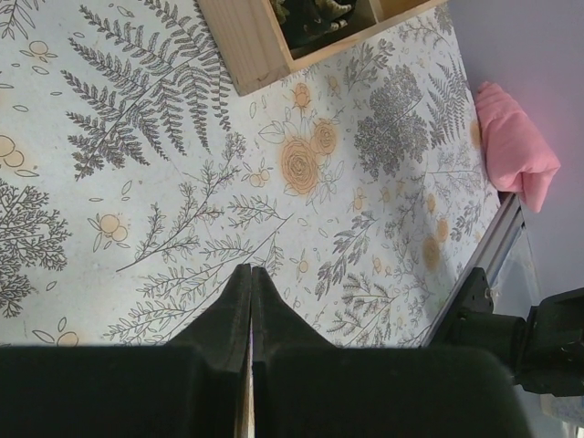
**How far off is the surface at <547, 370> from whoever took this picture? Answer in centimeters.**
~37.2 centimeters

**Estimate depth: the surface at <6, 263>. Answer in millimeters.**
~163 millimeters

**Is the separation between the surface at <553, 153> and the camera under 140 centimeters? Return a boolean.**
true

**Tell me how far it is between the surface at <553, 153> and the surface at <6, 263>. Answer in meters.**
~0.624 meters

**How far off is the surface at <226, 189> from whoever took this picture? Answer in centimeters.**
~25.2 centimeters

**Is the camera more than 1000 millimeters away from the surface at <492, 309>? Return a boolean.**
false

